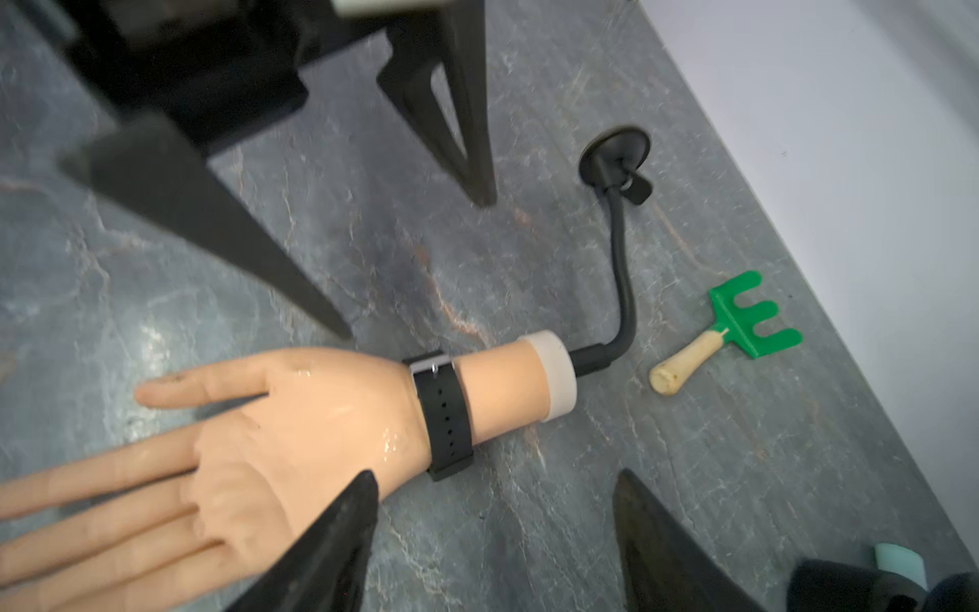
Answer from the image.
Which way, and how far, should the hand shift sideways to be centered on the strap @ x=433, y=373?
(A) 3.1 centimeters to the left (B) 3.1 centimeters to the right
A
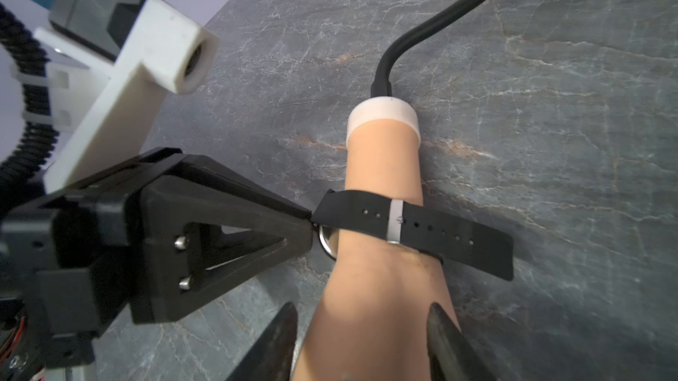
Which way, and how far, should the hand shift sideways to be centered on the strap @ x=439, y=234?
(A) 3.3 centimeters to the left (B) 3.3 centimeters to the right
B
